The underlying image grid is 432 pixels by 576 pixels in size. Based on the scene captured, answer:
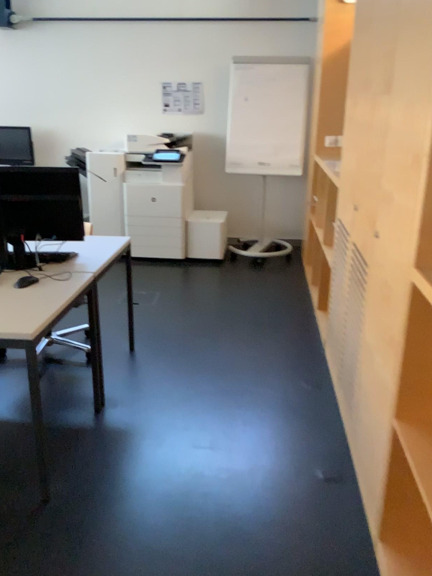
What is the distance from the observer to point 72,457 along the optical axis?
2.48 m

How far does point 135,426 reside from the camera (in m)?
2.73

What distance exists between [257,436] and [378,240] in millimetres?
1101

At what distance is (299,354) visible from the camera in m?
3.54

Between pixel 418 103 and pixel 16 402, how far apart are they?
2.32 meters

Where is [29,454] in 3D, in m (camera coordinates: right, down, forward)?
(-0.82, 0.73, 2.48)

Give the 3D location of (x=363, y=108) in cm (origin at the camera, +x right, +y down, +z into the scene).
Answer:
(70, -85, 264)

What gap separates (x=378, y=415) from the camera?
2034mm

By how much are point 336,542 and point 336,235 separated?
5.91 feet

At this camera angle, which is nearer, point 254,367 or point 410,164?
point 410,164

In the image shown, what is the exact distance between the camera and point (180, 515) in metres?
2.17

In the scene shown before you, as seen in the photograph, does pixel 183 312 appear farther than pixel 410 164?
Yes

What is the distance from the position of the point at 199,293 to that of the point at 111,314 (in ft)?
2.58

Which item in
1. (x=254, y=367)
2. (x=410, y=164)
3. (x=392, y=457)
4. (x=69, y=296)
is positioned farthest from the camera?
(x=254, y=367)

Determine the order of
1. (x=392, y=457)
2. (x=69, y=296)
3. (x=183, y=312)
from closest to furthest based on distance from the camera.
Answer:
(x=392, y=457) < (x=69, y=296) < (x=183, y=312)

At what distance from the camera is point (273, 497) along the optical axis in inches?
89.3

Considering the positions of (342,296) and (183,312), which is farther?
(183,312)

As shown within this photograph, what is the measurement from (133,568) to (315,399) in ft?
4.57

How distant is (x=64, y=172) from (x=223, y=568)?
1.88m

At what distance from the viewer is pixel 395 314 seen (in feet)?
6.42

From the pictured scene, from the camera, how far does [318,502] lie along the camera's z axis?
2246mm

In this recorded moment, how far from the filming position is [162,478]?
2.37 metres

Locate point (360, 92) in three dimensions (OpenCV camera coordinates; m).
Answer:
(0.71, -0.96, 2.73)
